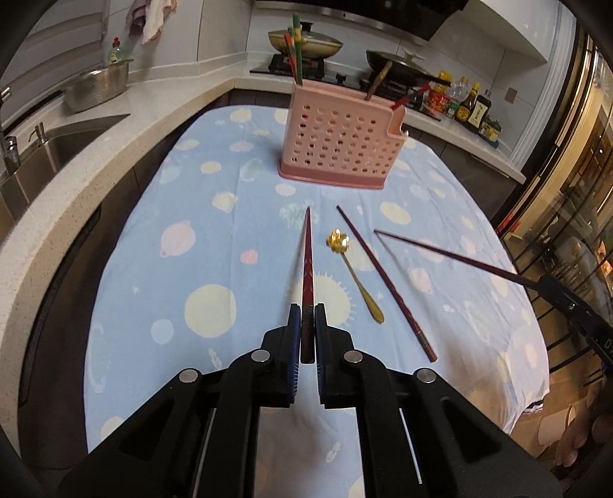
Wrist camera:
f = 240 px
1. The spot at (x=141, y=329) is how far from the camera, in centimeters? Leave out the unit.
17.0
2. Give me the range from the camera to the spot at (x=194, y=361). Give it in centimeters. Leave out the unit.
16.8
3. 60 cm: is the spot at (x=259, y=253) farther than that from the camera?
No
